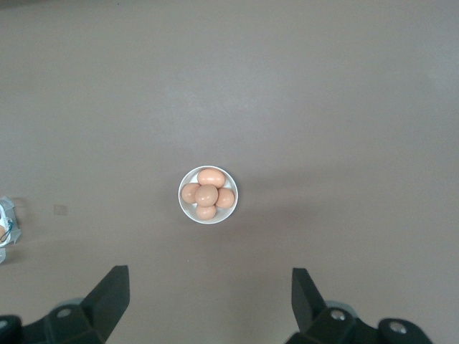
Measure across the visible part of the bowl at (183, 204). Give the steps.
True span ≈ 12.2 cm
Edges: (178, 194), (238, 194)
Apparent span = 238 - 178 = 60 px
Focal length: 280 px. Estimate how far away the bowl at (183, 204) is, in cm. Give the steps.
Depth = focal length * true span / apparent span = 280 * 12.2 / 60 = 56.9 cm
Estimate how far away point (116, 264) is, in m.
0.62
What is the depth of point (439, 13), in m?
0.55
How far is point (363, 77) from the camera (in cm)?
56.7
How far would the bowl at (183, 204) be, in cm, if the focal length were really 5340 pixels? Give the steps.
Depth = focal length * true span / apparent span = 5340 * 12.2 / 60 = 1085.8 cm
